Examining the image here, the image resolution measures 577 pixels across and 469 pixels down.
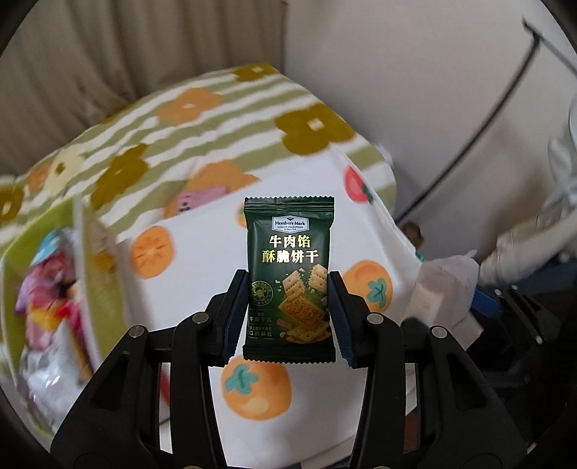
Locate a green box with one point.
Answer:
(47, 288)

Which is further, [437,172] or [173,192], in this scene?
[437,172]

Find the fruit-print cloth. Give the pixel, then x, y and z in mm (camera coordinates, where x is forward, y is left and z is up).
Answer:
[202,288], at (265, 112, -87)

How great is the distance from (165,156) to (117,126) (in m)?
0.434

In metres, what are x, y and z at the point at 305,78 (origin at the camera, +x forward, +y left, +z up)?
(0.991, -0.085, 0.751)

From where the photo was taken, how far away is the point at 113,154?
2.072 ft

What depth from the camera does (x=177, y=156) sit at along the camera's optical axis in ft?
2.049

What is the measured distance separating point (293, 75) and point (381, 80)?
621 millimetres

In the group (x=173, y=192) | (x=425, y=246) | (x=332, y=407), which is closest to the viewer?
(x=332, y=407)

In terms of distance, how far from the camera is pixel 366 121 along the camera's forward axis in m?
0.803

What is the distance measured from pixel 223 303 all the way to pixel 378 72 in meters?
0.853

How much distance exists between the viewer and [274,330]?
0.353 ft

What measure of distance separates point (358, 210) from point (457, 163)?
0.319 m

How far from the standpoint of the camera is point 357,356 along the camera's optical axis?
0.208ft

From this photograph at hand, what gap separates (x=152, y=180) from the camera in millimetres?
567

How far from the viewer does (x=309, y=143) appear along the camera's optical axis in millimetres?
652

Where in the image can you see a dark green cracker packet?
(288, 274)

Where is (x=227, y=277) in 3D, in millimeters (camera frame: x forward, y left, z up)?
(276, 80, -72)

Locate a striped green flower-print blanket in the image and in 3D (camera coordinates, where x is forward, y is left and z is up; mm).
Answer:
(216, 119), at (725, 267, 374)

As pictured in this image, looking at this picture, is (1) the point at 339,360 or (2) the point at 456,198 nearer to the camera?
(1) the point at 339,360

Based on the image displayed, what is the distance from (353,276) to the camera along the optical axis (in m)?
0.283
